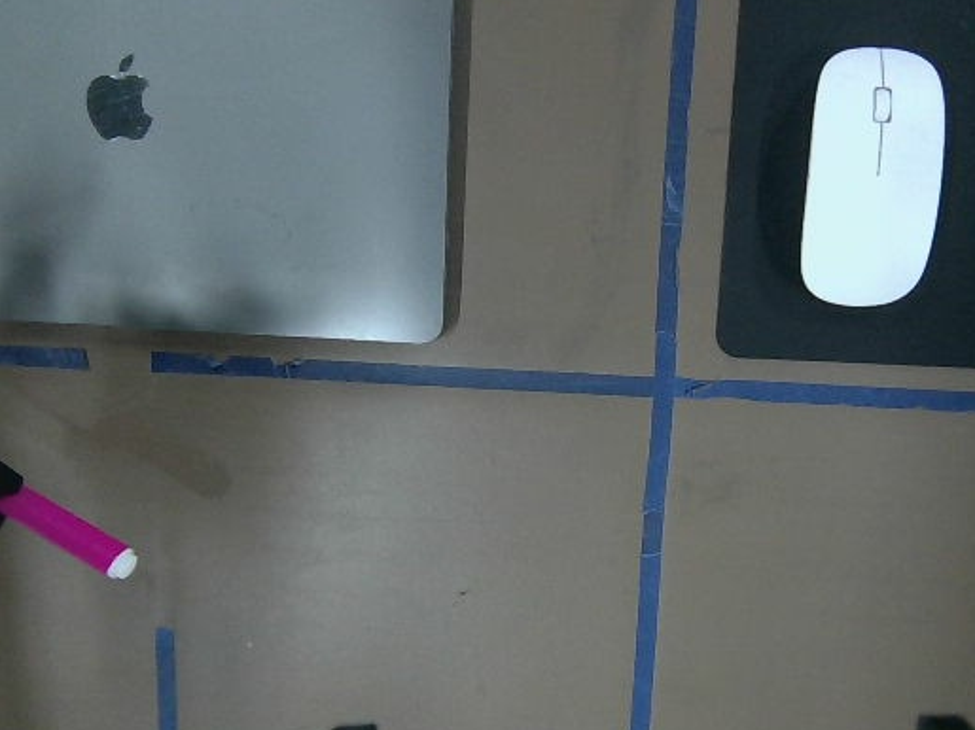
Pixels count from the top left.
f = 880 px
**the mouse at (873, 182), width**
Roughly 5.7 cm

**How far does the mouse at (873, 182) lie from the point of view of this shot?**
Roughly 38.6 cm

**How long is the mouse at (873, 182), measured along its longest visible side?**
Roughly 11.3 cm

